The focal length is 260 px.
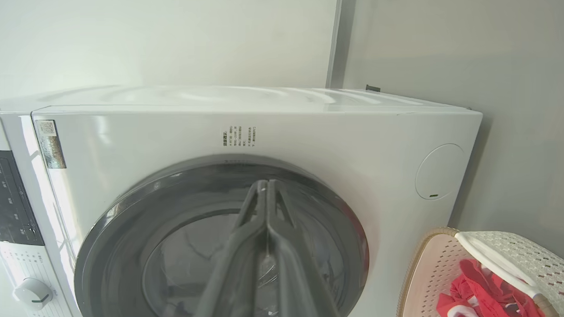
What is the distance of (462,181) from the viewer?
53.1 centimetres

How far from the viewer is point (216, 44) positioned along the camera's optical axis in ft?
3.04

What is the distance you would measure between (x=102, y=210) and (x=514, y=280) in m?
0.56

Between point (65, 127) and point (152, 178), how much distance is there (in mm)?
125

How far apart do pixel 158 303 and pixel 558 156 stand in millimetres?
699

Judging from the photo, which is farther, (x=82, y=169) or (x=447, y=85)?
(x=447, y=85)

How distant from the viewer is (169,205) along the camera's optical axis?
0.37m

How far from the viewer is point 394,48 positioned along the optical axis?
781 millimetres

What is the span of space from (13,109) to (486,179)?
2.613ft

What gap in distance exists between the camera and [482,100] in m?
0.50

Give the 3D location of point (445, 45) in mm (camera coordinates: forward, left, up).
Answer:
(594, -367, 253)

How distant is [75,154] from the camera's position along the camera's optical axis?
0.34 metres

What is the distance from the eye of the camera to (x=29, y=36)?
81.1 centimetres

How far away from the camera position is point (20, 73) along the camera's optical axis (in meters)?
0.84

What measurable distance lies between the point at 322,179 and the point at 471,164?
0.33 m

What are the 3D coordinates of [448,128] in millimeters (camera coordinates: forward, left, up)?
(457, -293, 53)

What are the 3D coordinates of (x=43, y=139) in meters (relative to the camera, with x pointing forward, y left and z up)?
(0.337, 0.322, 0.027)

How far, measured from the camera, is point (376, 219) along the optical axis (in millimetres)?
477

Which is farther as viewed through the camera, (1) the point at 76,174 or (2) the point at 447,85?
(2) the point at 447,85

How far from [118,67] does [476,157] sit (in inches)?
42.01

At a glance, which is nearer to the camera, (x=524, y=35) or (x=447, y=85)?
(x=524, y=35)
